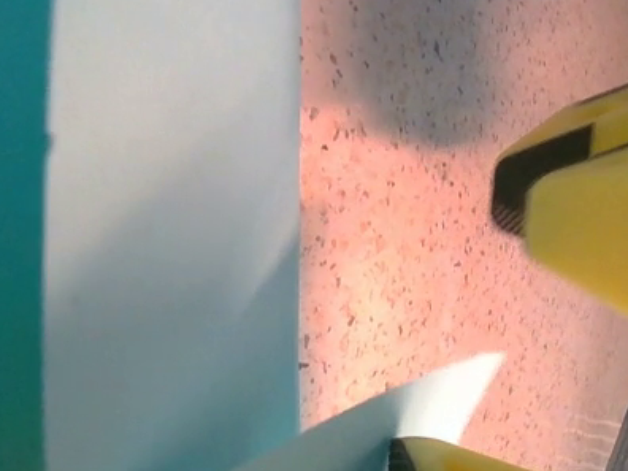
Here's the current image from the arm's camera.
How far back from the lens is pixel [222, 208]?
Approximately 11.3 centimeters
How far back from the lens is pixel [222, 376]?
Approximately 11.4 centimeters
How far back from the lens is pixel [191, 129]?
Approximately 10.6 centimeters
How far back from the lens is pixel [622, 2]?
Approximately 42.2 centimeters
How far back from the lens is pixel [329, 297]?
Approximately 14.2 centimeters
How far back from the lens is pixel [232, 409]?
Approximately 11.7 centimeters
